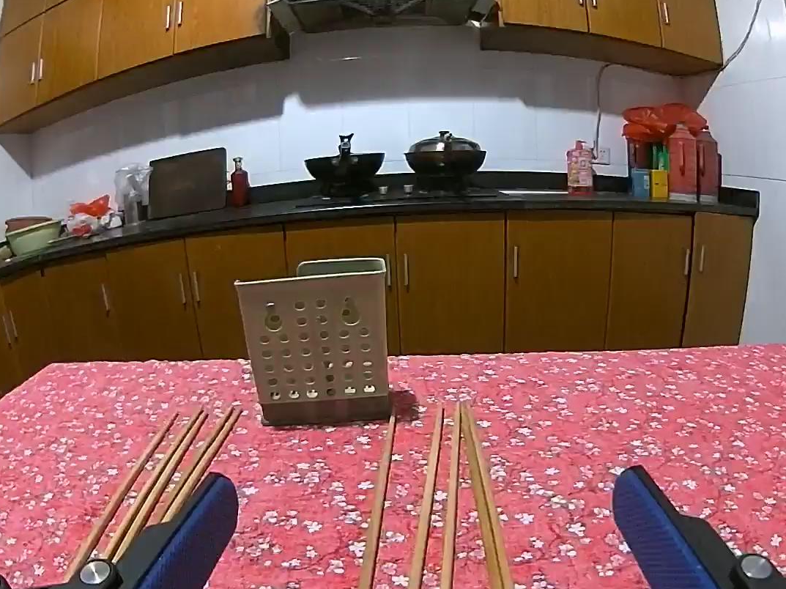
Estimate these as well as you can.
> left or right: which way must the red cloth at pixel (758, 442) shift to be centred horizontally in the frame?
left
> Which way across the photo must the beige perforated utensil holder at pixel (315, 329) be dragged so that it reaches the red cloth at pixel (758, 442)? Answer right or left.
right
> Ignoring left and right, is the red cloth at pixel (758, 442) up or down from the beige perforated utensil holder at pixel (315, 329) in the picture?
down
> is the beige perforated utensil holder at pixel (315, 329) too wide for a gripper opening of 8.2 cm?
yes
